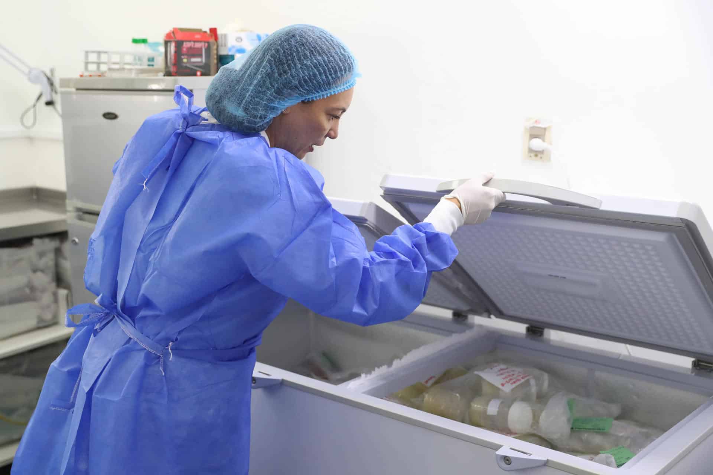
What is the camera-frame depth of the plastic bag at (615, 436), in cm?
143.2
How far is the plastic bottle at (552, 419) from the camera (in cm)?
143.3
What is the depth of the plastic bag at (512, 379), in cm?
154.8
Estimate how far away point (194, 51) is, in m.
2.389
